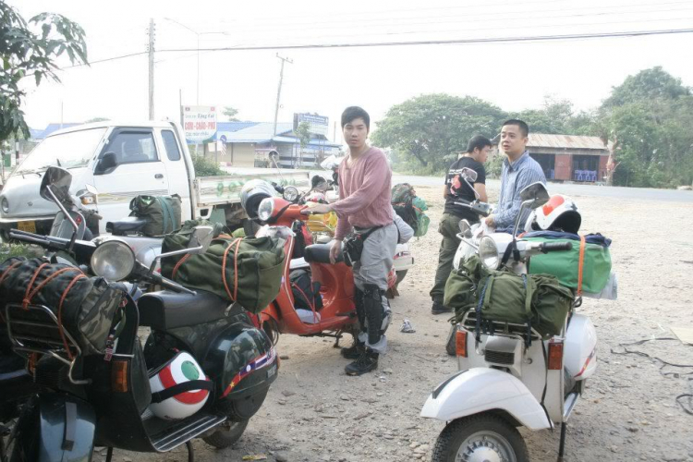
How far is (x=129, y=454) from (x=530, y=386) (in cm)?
208

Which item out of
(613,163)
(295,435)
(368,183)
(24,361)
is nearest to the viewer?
(24,361)

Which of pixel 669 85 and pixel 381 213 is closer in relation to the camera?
pixel 381 213

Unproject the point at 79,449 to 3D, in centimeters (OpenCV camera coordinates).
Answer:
(-89, 73, 194)

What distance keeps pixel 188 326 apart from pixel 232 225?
6.27m

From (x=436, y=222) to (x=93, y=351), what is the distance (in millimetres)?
12341

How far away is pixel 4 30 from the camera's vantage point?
11.9ft

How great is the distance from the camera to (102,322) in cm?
196

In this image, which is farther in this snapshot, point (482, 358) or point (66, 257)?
point (66, 257)

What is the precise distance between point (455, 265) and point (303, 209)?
3.69 feet

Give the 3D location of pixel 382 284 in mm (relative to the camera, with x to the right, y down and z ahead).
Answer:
(253, 377, 4133)

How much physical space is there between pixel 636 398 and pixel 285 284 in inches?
96.2

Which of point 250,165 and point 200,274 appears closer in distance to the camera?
point 200,274

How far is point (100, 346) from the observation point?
1.98 meters

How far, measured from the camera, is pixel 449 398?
2.40 m

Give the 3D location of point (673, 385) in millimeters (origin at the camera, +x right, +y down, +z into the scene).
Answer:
(2255, 1068, 4016)

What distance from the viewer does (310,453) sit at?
3.12 metres

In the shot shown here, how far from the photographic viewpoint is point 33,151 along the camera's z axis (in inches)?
305

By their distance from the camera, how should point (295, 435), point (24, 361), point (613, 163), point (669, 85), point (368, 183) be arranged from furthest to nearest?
point (669, 85)
point (613, 163)
point (368, 183)
point (295, 435)
point (24, 361)

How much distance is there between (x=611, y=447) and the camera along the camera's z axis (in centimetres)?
317

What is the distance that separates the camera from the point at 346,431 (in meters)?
3.38

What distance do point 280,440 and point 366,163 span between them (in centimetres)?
189

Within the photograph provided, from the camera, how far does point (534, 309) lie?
246 cm
